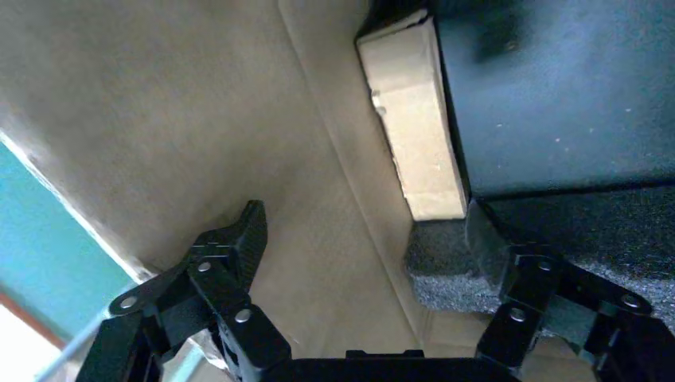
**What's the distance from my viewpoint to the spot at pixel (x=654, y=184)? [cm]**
That's 26.4 centimetres.

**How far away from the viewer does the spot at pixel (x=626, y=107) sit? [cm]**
Approximately 23.9 centimetres.

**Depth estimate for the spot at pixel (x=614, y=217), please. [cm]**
It's roughly 26.0 centimetres from the lens.

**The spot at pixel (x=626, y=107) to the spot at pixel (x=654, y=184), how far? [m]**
It's about 0.072 metres.

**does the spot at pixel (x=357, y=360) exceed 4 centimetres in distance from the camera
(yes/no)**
Yes.

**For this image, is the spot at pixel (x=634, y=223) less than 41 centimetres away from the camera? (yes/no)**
Yes.

